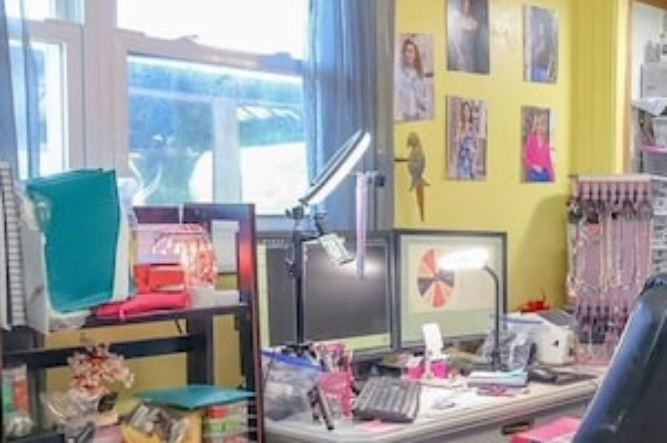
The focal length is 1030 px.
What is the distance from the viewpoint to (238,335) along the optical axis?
2707 millimetres

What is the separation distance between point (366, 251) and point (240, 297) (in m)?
0.55

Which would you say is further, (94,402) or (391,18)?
(391,18)

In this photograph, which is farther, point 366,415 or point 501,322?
point 501,322

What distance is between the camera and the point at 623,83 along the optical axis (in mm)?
4038

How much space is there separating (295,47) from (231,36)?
8.5 inches

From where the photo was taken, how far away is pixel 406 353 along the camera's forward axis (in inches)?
119

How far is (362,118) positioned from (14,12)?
1.07 meters

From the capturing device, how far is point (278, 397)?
251cm

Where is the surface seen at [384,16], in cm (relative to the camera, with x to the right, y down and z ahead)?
(16, -62, 319)

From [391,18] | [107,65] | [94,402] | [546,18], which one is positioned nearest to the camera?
[94,402]

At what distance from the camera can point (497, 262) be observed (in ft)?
10.7

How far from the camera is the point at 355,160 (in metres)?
2.75

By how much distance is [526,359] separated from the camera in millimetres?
3139

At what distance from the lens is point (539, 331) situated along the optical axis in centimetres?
322

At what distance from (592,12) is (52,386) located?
259 centimetres

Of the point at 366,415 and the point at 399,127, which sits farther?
the point at 399,127

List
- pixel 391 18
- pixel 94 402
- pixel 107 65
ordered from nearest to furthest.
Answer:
pixel 94 402, pixel 107 65, pixel 391 18

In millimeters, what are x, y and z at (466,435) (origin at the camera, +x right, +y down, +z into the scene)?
(332, 536, 2540)

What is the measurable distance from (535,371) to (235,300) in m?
1.06

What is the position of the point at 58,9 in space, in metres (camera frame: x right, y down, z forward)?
(-0.66, -0.51, 2.66)

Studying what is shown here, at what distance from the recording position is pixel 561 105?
3996 mm

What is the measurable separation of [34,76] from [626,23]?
2450mm
